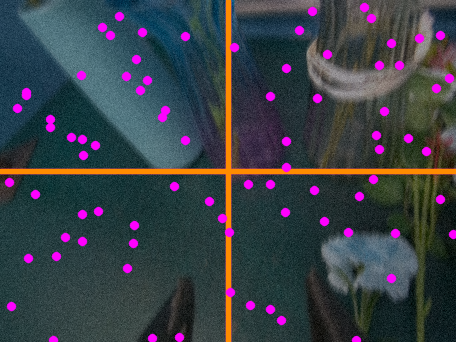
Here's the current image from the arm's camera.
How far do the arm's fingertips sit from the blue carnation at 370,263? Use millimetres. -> about 130 mm
